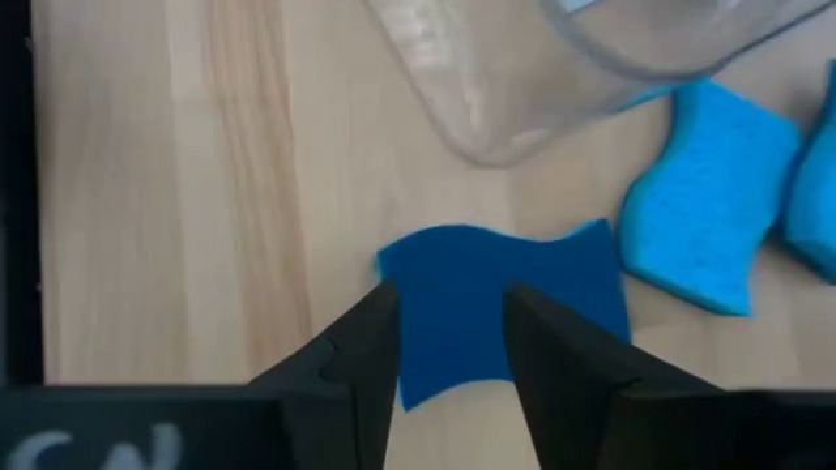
How far is the blue sponge seen at (703,200) displaced sideways from the gripper fingers, in millimetres? Roughly is fine. Reply in plain English. Close to 131 millimetres right.
Along the gripper's forward direction, how far do the fingertips have left to the blue sponge seen at (703,200), in millimetres? Roughly is fine. Reply in plain English. The blue sponge seen at (703,200) is 105 millimetres ahead.
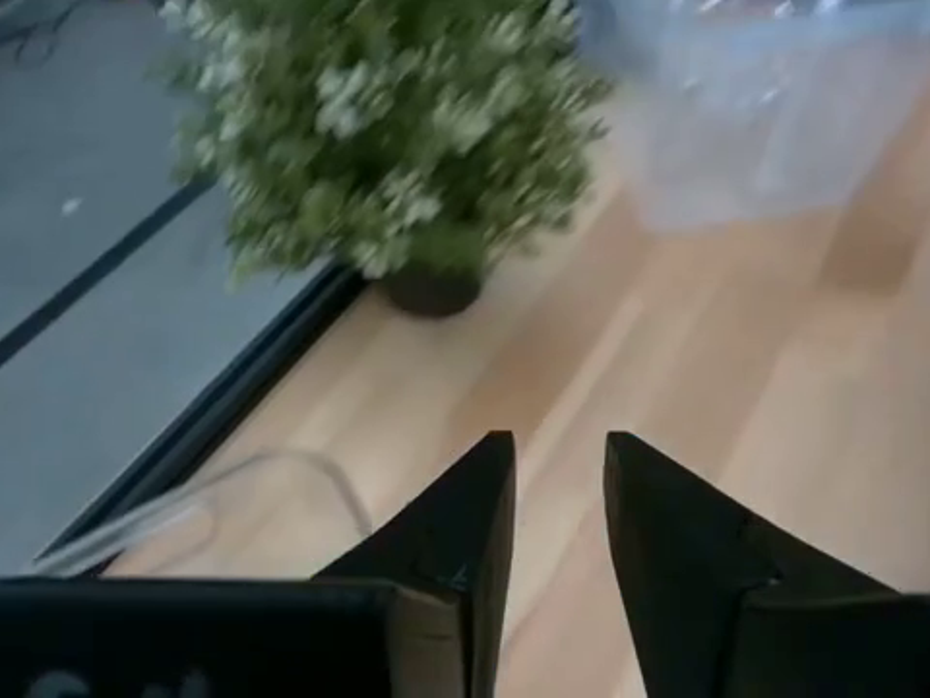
How far is the green leafy plant seen at (390,128) displaced sideways from the gripper fingers, in millimetres? Roughly is fine. Reply in plain English. Close to 52 millimetres left.
Along the gripper's forward direction, how far do the fingertips have left to the green leafy plant seen at (390,128), in millimetres? Roughly is fine. Reply in plain English. The green leafy plant seen at (390,128) is 151 millimetres ahead.
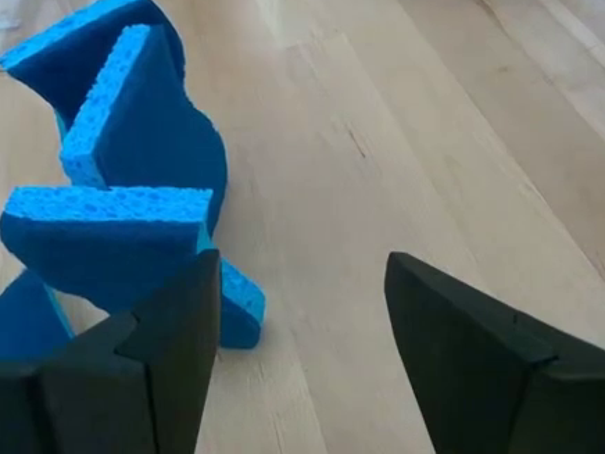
How far is the blue sponge seen at (15,329) displaced sideways from the gripper fingers, in millimetres? Roughly is fine. Reply in plain English. Close to 133 millimetres left.
Along the gripper's forward direction, how far do the fingertips have left to the blue sponge seen at (15,329), in millimetres? Roughly is fine. Reply in plain English. The blue sponge seen at (15,329) is 90 millimetres ahead.
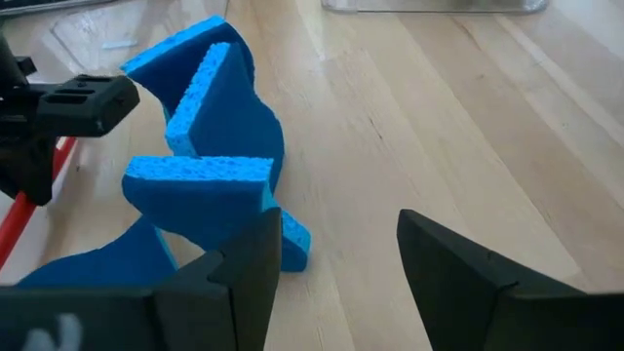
How far is the blue sponge seen at (133,262) displaced sideways from the gripper fingers, in millimetres? Roughly is fine. Reply in plain English. Close to 135 millimetres left.
Along the gripper's forward direction, how far do the fingertips have left to the blue sponge seen at (133,262), in millimetres? Roughly is fine. Reply in plain English. The blue sponge seen at (133,262) is 88 millimetres ahead.
